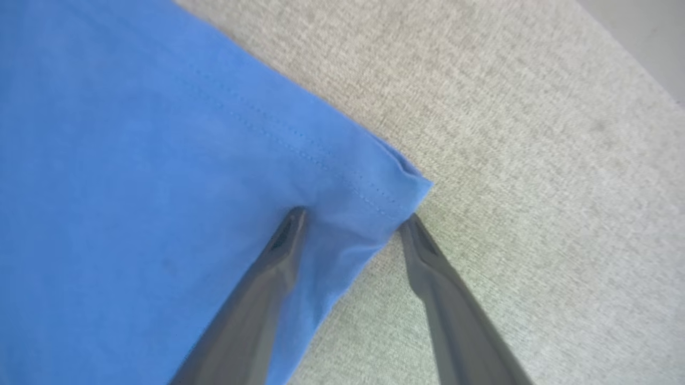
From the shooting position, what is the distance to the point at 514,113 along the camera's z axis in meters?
0.105

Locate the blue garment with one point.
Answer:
[160,160]

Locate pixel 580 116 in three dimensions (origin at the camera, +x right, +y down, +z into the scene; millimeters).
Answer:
(97, -30, 105)

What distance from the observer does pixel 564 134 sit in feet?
0.347

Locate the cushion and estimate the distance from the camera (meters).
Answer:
[534,160], 0.107 meters

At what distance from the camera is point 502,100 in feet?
0.344

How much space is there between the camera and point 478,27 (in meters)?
0.102

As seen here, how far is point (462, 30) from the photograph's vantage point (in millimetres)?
102

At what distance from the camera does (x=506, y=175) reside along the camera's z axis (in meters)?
0.105

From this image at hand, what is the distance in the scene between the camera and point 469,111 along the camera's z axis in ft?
0.340

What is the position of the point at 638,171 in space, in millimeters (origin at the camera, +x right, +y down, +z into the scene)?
(125, -8, 107)

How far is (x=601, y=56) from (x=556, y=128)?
3.5 cm

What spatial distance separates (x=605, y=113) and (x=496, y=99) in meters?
0.047

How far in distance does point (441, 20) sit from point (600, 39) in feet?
0.222

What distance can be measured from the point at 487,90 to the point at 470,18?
29mm

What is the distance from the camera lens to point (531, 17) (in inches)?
4.05
